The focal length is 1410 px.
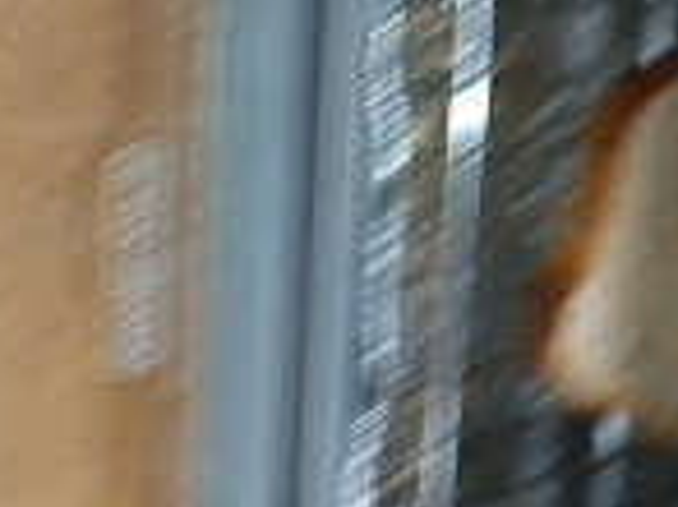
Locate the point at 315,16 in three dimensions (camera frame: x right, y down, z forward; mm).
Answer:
(-6, -58, 346)

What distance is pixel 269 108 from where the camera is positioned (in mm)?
353

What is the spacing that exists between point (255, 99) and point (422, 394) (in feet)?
0.37

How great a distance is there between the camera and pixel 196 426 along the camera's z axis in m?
0.38

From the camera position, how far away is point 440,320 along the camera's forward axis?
41.1 cm

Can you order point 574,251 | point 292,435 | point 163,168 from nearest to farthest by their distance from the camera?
1. point 574,251
2. point 163,168
3. point 292,435

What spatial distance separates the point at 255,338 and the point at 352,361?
1.02 inches

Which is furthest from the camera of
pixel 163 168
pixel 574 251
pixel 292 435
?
pixel 292 435

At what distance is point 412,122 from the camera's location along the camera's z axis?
37.9cm

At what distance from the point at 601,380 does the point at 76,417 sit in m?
0.17

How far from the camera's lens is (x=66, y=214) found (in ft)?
1.35

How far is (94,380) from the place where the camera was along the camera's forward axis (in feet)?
1.43

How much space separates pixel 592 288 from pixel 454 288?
0.09 m

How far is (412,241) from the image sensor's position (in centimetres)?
39.5

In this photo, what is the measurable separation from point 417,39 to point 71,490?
0.586 feet

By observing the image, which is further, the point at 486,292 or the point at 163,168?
the point at 486,292

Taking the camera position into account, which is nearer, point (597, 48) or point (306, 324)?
point (306, 324)

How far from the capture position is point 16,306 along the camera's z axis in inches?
16.27

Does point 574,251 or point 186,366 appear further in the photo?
point 186,366

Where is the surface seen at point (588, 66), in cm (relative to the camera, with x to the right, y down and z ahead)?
(7.3, -5.5, 41.0)

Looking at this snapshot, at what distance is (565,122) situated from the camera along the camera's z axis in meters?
0.41

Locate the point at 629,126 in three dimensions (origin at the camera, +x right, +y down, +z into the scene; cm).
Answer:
(6.6, -2.9, 31.5)

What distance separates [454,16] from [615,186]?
84 millimetres
